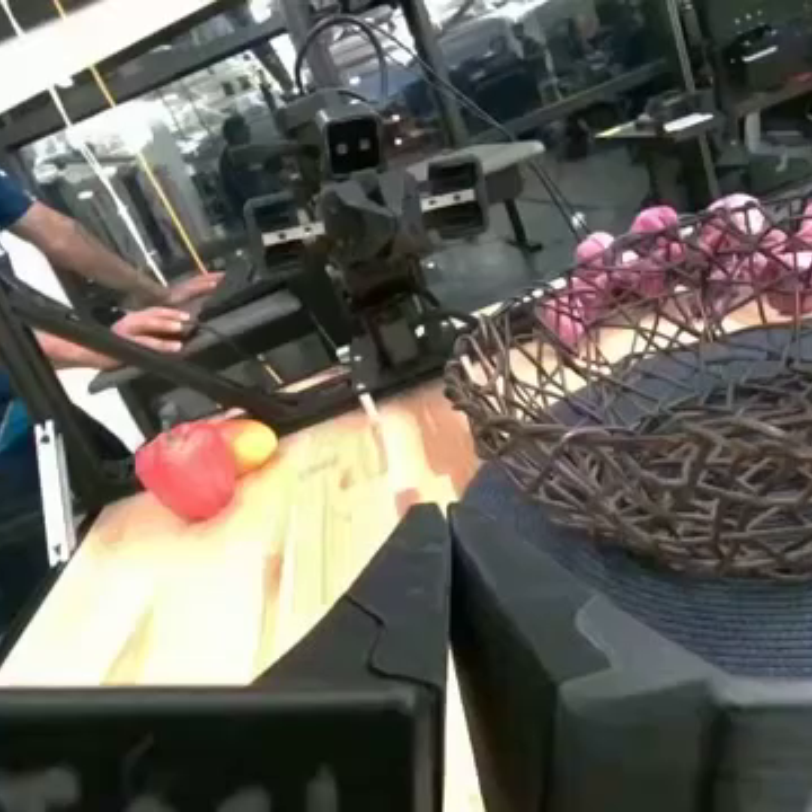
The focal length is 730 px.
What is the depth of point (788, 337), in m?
0.52
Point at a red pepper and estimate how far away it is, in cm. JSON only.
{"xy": [186, 470], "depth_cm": 62.9}
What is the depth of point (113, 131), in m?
3.53
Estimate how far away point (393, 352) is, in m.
0.75
